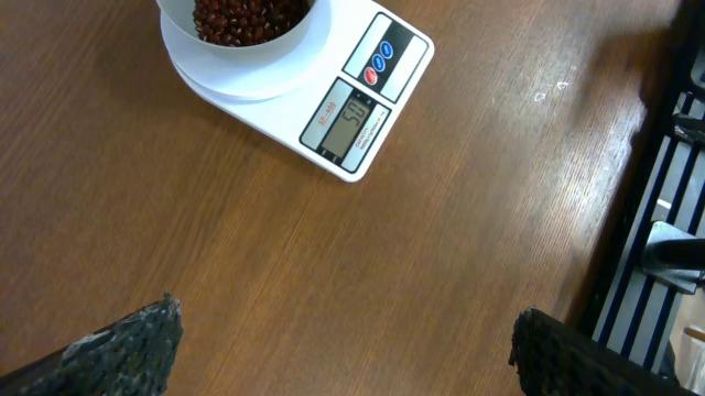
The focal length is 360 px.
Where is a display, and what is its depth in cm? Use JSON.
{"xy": [348, 124], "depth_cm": 30.7}
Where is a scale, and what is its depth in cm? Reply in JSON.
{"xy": [320, 91], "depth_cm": 30.5}
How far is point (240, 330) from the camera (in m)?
0.295
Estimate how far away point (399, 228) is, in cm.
31.4
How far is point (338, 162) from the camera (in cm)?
30.2
